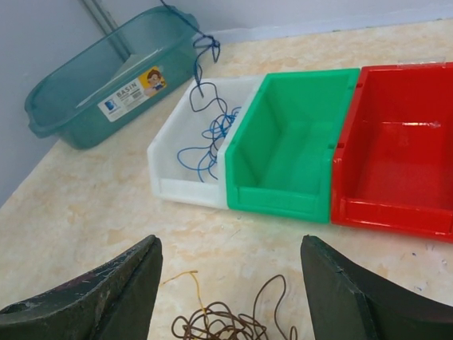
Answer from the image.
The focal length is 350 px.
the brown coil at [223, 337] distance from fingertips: 23.1 cm
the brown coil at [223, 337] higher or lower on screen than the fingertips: lower
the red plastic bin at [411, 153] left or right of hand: right
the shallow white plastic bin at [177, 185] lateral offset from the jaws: 7.8 cm left
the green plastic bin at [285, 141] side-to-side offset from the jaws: 6.4 cm right
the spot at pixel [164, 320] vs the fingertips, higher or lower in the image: lower
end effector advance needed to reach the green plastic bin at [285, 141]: 28.0 cm
